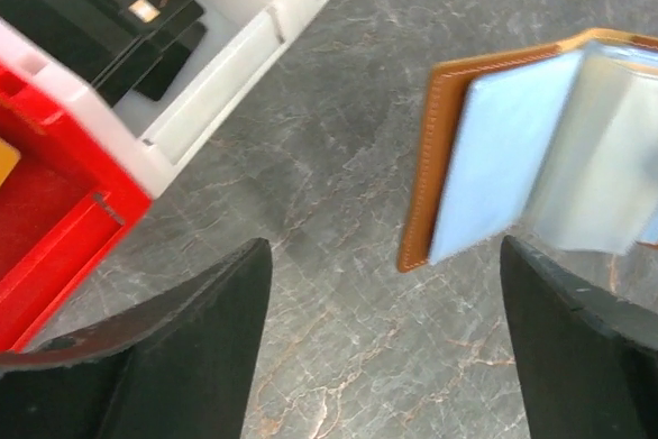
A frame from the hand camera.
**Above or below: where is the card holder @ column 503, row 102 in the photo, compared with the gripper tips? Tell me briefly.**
In the photo, the card holder @ column 503, row 102 is above the gripper tips.

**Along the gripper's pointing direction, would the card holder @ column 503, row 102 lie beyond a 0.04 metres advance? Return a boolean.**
true

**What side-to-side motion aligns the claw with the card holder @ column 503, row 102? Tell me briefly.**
0.045 metres right.

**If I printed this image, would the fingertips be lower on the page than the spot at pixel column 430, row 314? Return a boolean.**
False.

